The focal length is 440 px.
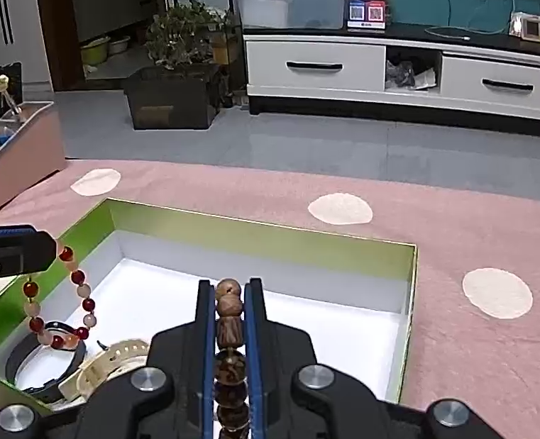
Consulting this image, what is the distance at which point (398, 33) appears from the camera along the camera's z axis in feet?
5.35

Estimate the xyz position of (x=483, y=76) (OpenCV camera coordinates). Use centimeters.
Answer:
(89.7, -56.9, 158.8)

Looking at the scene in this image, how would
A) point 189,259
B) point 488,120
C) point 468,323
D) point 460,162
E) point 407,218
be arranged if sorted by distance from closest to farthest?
1. point 468,323
2. point 189,259
3. point 407,218
4. point 460,162
5. point 488,120

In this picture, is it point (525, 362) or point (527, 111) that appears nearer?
point (525, 362)

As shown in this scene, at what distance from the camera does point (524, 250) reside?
40.9 centimetres

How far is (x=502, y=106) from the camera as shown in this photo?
163.4 centimetres

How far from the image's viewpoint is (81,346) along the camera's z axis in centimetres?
31.0

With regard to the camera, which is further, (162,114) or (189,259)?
(162,114)

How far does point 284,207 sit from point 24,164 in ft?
1.20

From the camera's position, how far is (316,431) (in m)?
0.07

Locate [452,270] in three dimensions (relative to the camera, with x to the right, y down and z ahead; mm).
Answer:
(177, 52, 397)

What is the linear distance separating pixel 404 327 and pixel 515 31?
1.96 m

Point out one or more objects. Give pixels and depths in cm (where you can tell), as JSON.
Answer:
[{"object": "cream watch strap", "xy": [114, 360], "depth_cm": 30.3}, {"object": "dark band", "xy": [43, 364]}]

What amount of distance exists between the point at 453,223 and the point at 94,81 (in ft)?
8.93

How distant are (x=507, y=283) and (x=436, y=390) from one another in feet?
0.49

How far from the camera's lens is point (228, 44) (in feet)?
6.30

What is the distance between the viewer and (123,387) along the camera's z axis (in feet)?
0.24

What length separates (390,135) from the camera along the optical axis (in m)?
1.73
